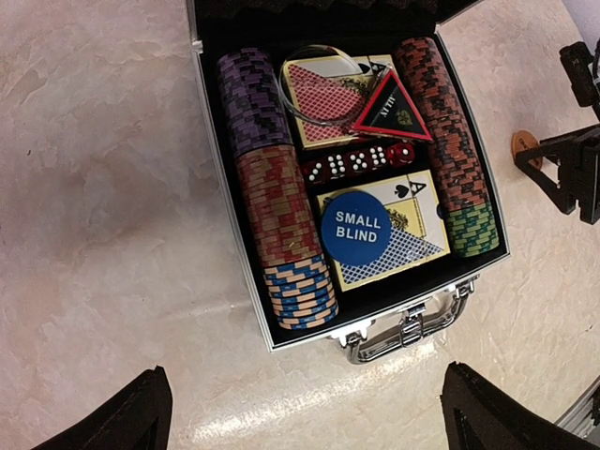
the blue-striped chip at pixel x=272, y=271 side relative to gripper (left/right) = left
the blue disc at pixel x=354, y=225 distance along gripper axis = 0.127 metres
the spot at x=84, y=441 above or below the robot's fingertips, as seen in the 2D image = below
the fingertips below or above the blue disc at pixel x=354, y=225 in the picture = below
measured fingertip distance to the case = 0.211 metres
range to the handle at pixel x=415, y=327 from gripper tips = 0.159 metres
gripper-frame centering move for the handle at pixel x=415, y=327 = right by 0.084 metres; down by 0.081 metres
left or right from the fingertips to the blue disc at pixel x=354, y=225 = right
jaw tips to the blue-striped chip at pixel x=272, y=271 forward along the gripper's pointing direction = 0.096 metres
